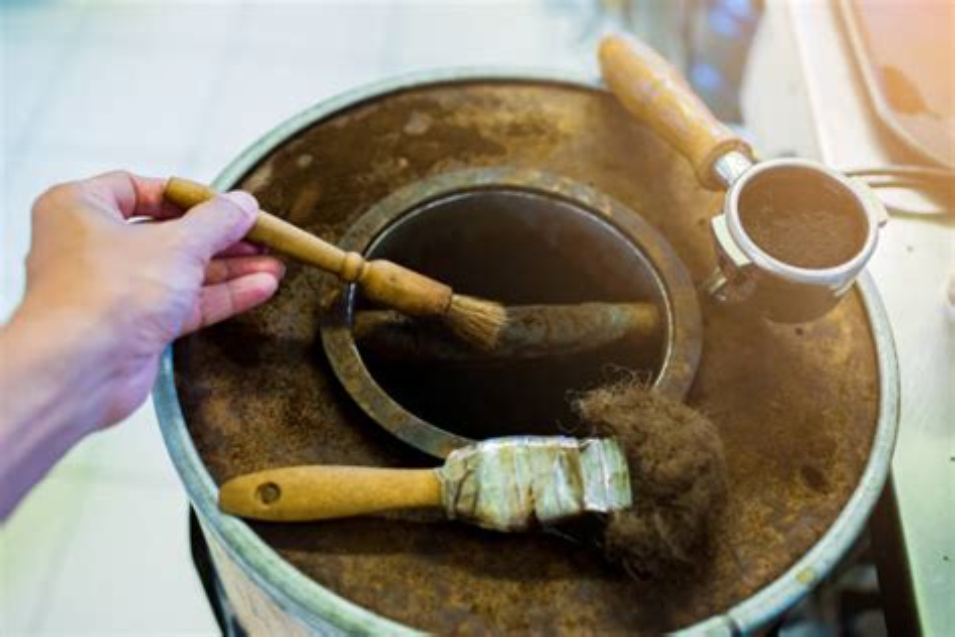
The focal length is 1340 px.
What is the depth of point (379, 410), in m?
0.623
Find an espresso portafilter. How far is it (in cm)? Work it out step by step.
Pixel: (762, 200)
Endpoints: (603, 41), (845, 291)
Size in pixels = √((845 − 603)² + (291 − 41)²) = 348 px
Real size ≈ 16.5 cm
Depth = focal length × real size ÷ size in pixels = 1340 × 16.5 ÷ 348 = 63.5 cm
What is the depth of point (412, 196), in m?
0.697
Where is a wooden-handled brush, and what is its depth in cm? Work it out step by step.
Pixel: (538, 482)
Endpoints: (220, 494), (724, 474)
Size in pixels = √((724 − 220)² + (494 − 474)²) = 504 px
Real size ≈ 22.0 cm
Depth = focal length × real size ÷ size in pixels = 1340 × 22.0 ÷ 504 = 58.5 cm
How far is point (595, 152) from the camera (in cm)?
73.9
